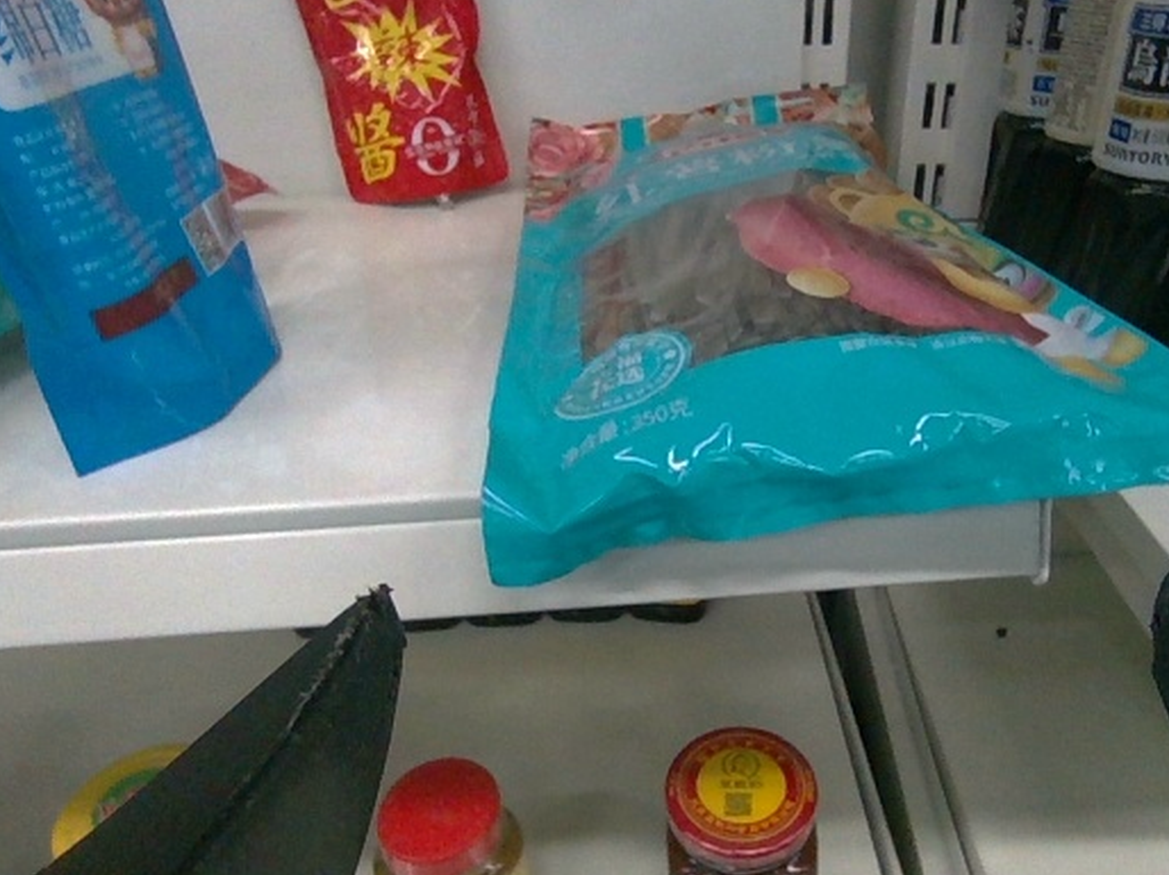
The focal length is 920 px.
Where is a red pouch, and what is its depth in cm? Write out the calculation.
Pixel: (396, 55)
Endpoints: (315, 52), (474, 6)
Size in the image = sqrt((474 - 315)**2 + (52 - 6)**2) = 166 px
Physical size ~ 9.0 cm
Distance = focal length * physical size / size in the image = 920 * 9.0 / 166 = 49.9 cm
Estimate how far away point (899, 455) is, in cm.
23.3
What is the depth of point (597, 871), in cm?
49.1
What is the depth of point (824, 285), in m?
0.288
